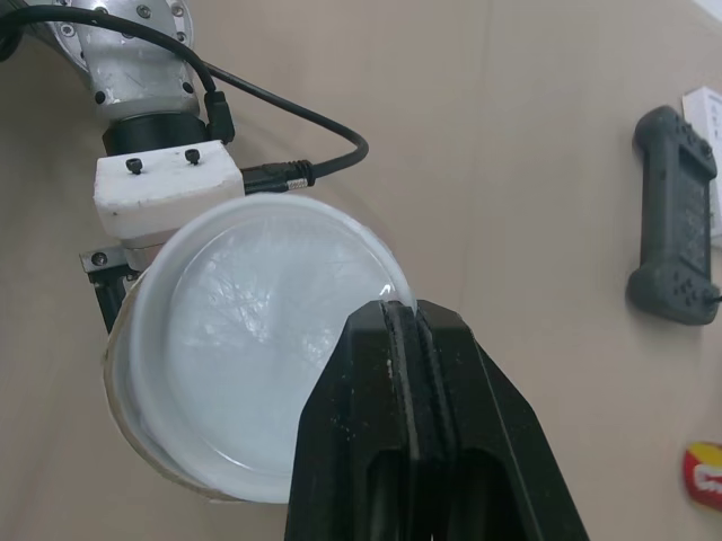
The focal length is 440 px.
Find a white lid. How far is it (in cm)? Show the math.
Position in the image: (249, 295)
Endpoints: (171, 455), (333, 208)
Size in the image = √((333 − 171)² + (455 − 208)²) = 295 px
Physical size ≈ 6.9 cm
Depth = focal length × physical size ÷ size in the image = 440 × 6.9 ÷ 295 = 10.3 cm
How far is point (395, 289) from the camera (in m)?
0.107
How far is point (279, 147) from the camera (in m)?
0.290
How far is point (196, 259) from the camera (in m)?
0.109
